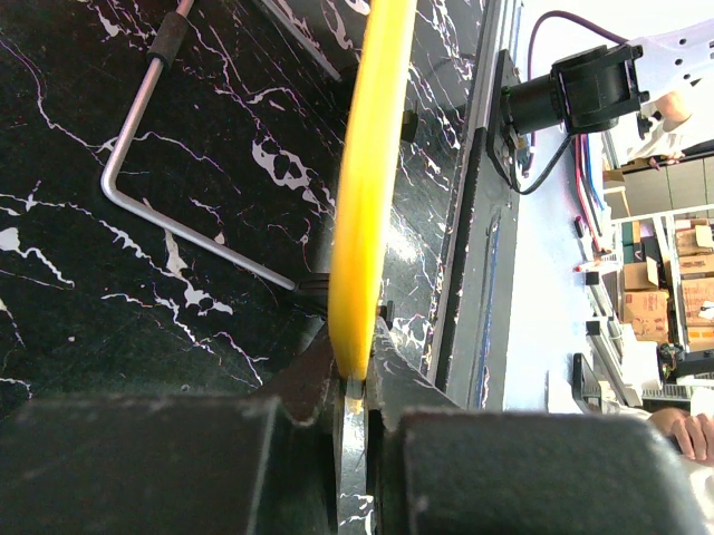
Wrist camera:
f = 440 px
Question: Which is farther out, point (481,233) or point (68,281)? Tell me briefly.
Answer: Probably point (481,233).

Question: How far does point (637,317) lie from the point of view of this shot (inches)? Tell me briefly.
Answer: Maybe 134.0 inches.

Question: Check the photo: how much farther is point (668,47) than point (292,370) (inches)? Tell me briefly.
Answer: By about 13.1 inches.

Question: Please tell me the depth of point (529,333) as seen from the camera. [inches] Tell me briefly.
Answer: Estimated at 21.7 inches.

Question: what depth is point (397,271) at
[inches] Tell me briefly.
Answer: It's 13.0 inches away.

